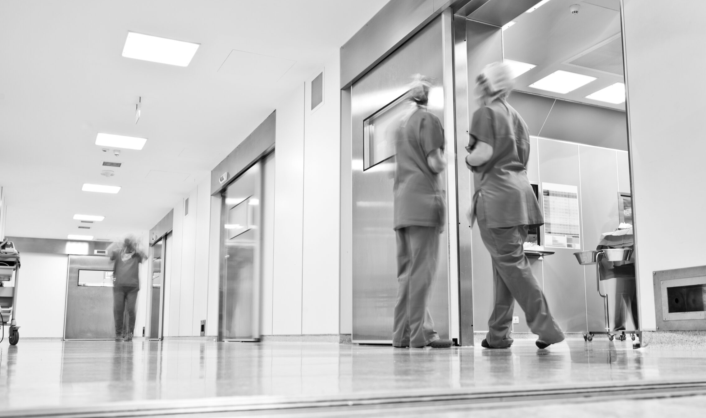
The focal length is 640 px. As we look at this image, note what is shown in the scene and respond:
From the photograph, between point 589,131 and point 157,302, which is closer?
point 589,131

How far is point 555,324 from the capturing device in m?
3.09

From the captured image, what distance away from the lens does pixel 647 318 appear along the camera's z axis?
317 centimetres

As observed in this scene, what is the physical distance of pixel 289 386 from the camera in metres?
1.10

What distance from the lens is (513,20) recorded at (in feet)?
18.1

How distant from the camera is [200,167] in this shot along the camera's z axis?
11402mm

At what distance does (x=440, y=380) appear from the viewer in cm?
120

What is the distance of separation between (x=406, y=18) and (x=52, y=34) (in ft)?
11.7

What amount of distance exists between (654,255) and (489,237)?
81cm

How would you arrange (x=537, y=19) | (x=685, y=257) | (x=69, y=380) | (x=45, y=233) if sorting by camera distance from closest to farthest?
1. (x=69, y=380)
2. (x=685, y=257)
3. (x=537, y=19)
4. (x=45, y=233)

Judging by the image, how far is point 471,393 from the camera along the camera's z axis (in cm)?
100

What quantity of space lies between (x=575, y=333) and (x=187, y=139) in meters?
6.23

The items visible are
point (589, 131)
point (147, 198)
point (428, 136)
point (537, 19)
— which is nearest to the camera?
point (428, 136)

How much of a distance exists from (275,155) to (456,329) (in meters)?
4.57

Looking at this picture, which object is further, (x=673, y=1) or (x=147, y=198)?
(x=147, y=198)

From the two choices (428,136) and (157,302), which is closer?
(428,136)

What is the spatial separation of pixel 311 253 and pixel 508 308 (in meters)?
3.72

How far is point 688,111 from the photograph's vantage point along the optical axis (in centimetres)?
304

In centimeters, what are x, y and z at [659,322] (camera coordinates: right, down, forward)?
(149, 55, 312)

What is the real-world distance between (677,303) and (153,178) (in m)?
10.4

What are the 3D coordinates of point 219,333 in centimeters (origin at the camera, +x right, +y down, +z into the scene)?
(-213, 199, 1026)

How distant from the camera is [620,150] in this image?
783cm

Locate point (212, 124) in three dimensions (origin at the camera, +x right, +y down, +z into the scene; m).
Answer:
(-2.01, -1.21, 9.16)
